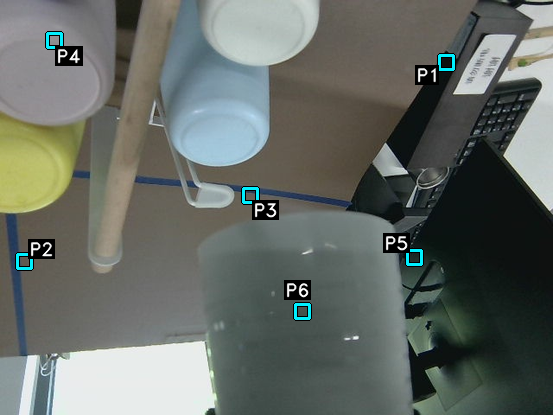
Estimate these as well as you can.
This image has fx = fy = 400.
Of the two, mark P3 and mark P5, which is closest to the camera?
mark P3
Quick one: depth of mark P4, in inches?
approximately 6.6 inches
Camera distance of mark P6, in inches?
approximately 4.1 inches
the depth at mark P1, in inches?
approximately 19.4 inches
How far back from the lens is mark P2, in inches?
approximately 19.0 inches
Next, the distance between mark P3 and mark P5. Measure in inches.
approximately 11.9 inches
